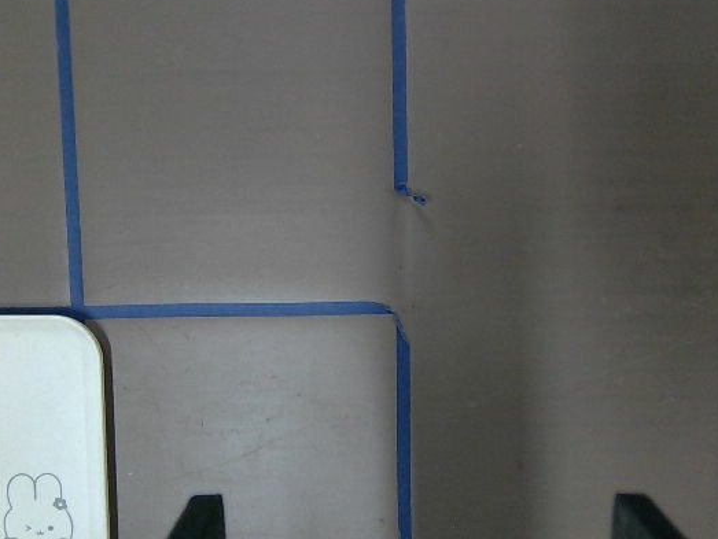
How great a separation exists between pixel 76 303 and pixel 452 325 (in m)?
0.279

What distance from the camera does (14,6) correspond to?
464mm

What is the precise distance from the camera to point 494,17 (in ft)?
1.490

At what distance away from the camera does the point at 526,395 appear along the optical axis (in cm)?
47.1

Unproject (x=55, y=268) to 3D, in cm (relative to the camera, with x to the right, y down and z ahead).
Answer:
(-22.4, -0.1, 47.6)

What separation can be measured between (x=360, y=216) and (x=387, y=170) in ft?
0.126

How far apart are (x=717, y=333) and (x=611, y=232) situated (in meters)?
0.110

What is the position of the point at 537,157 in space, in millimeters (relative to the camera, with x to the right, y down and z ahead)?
(129, -82, 459)

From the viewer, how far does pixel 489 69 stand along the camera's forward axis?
0.456m

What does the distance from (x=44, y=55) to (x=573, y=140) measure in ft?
1.266

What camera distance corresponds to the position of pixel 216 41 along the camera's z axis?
46.1 centimetres

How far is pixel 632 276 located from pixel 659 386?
0.085 meters

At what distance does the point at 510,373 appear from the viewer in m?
0.470

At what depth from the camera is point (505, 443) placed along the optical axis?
0.474 metres

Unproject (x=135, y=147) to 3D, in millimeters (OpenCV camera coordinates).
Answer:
(-162, -89, 468)

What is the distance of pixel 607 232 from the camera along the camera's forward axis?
1.514ft

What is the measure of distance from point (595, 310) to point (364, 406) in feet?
0.607

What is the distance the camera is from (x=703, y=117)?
0.454 meters
